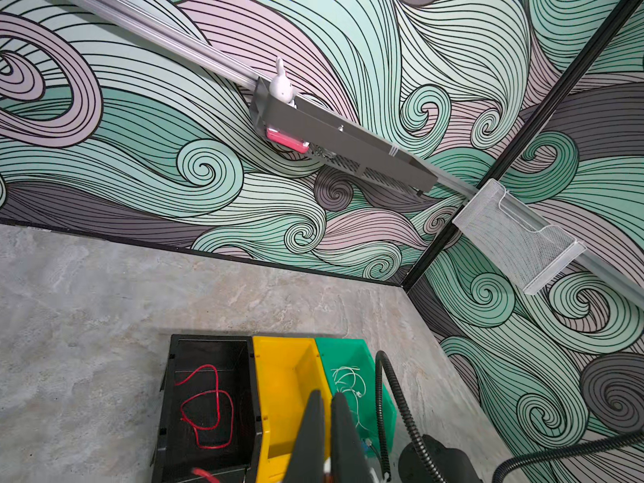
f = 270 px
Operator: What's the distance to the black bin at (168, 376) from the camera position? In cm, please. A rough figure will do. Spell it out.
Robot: Thirty-five centimetres
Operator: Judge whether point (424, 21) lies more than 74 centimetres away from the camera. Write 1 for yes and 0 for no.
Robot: 0
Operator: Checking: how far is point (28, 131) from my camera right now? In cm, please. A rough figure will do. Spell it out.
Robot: Forty-six centimetres
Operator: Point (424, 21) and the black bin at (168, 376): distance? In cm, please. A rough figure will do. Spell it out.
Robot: Seventy-two centimetres
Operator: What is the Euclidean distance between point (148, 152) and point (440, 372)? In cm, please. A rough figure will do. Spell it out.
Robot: Eighty-five centimetres
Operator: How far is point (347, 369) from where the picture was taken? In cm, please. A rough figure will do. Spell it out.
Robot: Fifty-seven centimetres
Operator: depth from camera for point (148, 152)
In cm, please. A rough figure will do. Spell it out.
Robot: Fifty-four centimetres
